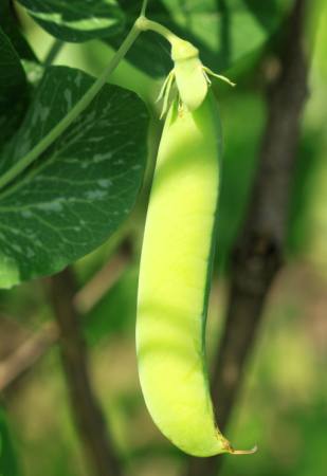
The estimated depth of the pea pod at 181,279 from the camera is 30 centimeters.
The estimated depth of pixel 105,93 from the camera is 33 centimeters.
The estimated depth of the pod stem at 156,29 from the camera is 30 centimeters.
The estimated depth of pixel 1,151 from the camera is 34 centimeters.
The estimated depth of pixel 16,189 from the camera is 34 centimeters.
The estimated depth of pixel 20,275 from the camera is 33 centimeters.
